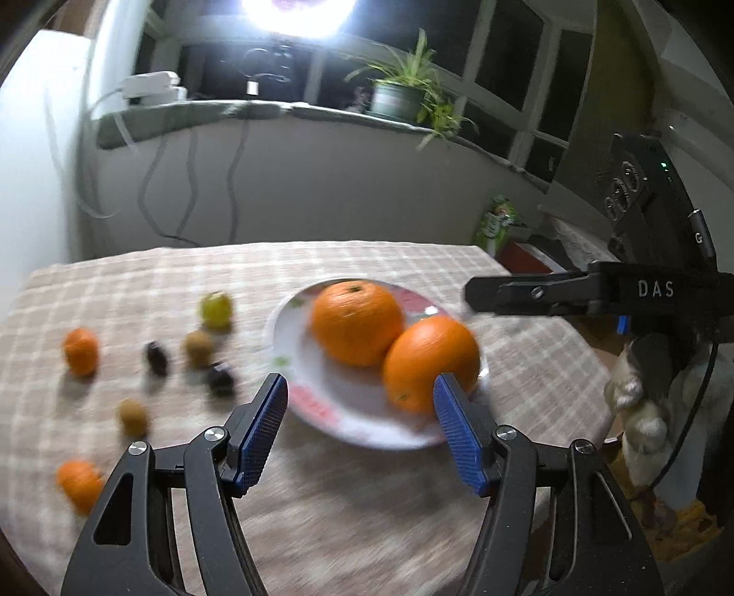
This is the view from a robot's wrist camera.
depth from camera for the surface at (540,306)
112 millimeters.

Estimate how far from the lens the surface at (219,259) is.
313 millimeters.

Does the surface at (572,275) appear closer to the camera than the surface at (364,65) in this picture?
Yep.

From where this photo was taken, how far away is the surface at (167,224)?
489 millimeters.

